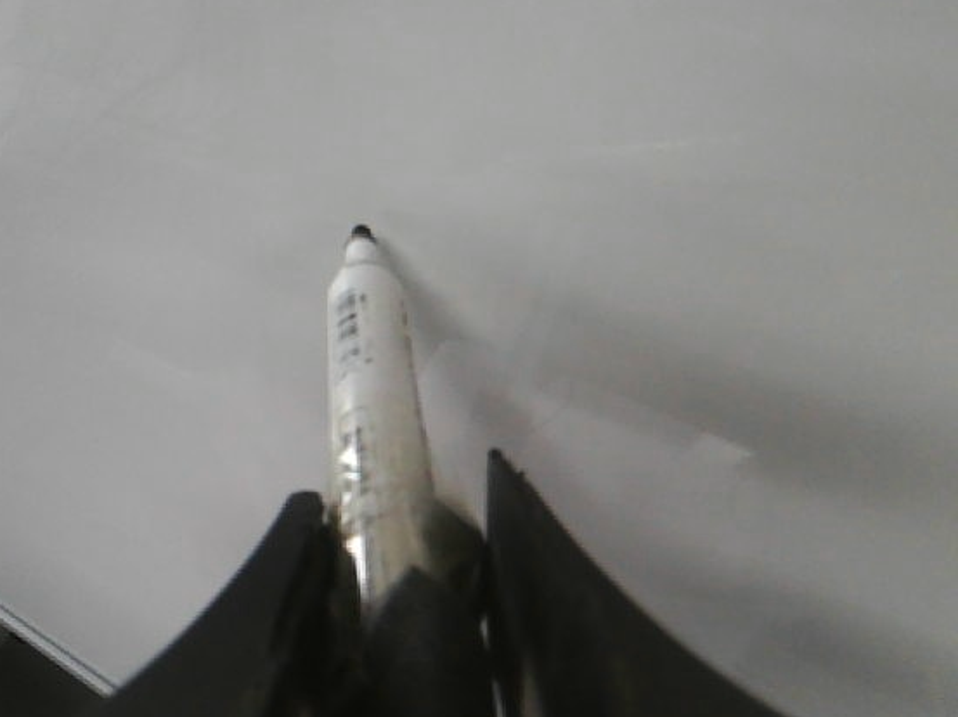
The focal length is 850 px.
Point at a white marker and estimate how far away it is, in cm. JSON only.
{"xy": [381, 490], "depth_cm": 11.7}
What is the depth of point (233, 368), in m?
0.251
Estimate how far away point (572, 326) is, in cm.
18.1
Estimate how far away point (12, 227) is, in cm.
27.9
